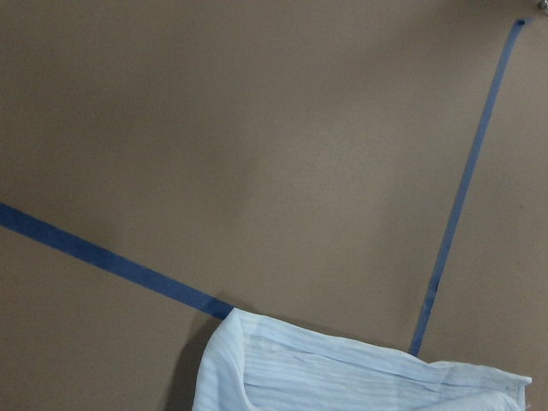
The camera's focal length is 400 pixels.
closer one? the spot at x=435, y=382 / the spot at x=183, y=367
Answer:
The spot at x=183, y=367.
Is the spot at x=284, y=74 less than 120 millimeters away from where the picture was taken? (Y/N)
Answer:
N.
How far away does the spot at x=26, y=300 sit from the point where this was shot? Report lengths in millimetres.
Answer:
196 millimeters.
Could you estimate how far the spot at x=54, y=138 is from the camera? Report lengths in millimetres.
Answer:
207 millimeters.
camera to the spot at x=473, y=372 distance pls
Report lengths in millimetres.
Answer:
318 millimeters.
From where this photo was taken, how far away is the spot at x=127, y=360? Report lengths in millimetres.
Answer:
214 millimeters.
